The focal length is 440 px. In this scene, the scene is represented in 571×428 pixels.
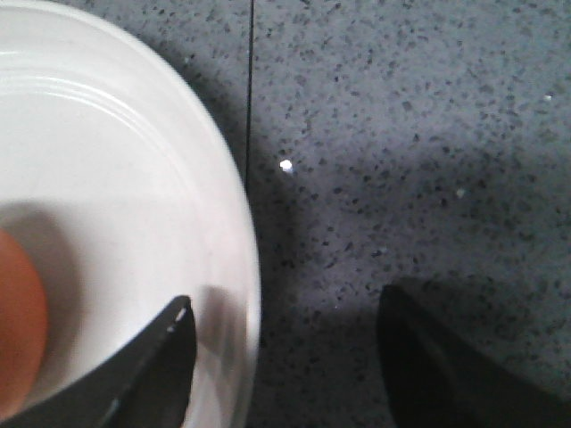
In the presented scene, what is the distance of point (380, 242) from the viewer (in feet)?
0.44

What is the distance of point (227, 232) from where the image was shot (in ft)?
0.39

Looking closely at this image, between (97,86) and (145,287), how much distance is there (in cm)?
6.8

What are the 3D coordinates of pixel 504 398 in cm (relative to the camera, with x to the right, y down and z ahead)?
(3.3, 2.9, 6.6)

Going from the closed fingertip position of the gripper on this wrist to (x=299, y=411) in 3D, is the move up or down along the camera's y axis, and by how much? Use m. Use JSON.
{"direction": "down", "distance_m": 0.027}

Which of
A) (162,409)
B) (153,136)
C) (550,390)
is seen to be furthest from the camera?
(153,136)

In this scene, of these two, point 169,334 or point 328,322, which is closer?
point 169,334

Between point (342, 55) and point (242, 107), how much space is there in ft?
0.13

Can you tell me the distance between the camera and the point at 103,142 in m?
0.15

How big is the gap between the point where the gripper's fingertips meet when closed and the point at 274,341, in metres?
0.02

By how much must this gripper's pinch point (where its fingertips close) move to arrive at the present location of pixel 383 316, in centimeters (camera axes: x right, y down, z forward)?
(2.2, -0.4, -0.9)

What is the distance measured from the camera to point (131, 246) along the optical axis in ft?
0.46

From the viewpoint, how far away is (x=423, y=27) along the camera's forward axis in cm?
14.9

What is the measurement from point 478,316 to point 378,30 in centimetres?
9.7

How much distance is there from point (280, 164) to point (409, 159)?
0.04m

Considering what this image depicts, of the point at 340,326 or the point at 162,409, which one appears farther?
the point at 340,326

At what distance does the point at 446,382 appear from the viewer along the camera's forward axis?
7.2 cm

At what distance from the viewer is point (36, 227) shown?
0.484 feet

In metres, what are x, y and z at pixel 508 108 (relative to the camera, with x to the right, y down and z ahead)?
(0.070, -0.030, 0.138)

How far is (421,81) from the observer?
0.473 ft

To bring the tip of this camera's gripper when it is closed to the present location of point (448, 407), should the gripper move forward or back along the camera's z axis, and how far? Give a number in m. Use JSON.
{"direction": "back", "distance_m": 0.046}

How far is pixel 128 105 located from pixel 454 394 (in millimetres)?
122

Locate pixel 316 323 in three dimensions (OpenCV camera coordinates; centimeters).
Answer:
(1.0, 3.5, 13.0)

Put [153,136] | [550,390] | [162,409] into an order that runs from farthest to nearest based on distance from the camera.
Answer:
[153,136], [550,390], [162,409]

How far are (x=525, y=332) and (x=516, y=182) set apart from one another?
43 mm

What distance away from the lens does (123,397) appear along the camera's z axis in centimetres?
7.0

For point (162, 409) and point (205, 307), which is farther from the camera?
point (205, 307)
